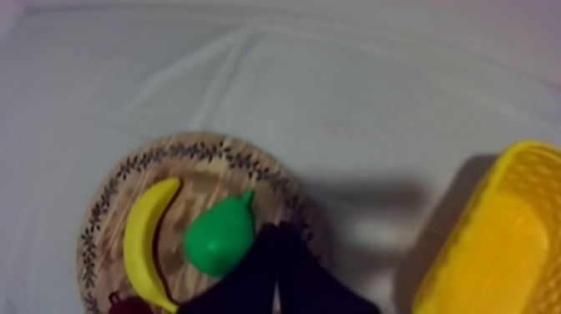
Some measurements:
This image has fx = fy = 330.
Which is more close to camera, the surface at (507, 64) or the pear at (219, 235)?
Going with the pear at (219, 235).
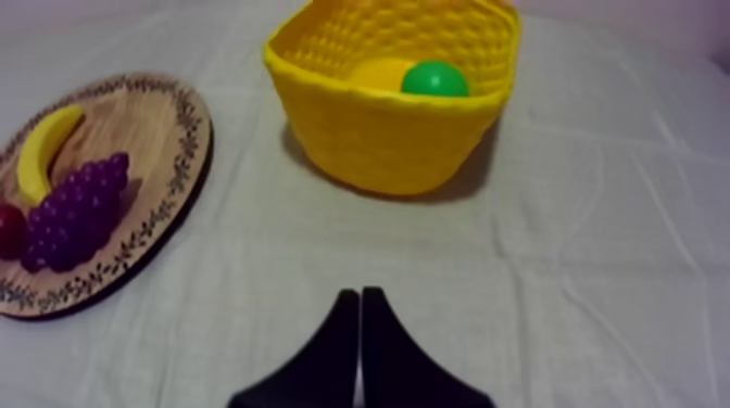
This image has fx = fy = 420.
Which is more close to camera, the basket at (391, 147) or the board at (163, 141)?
Going with the basket.
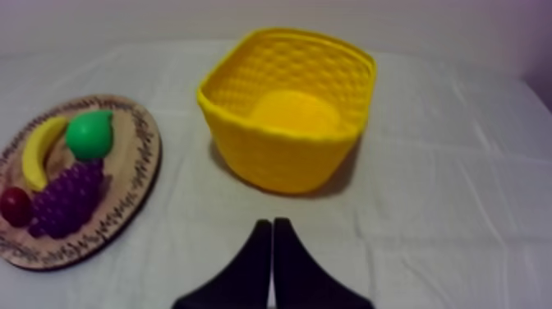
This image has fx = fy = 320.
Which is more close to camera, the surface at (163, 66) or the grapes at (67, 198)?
Going with the grapes at (67, 198).
